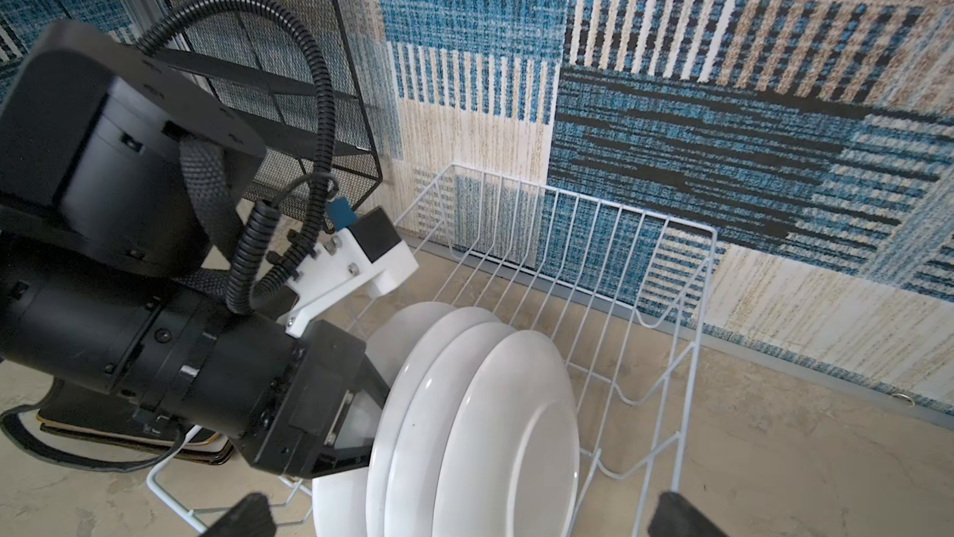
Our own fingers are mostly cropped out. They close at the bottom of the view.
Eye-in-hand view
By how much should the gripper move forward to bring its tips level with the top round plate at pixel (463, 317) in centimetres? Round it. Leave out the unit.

18

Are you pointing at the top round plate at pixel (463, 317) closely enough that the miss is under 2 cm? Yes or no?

No

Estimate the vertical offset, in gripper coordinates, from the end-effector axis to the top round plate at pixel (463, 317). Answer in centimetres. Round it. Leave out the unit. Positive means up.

-5

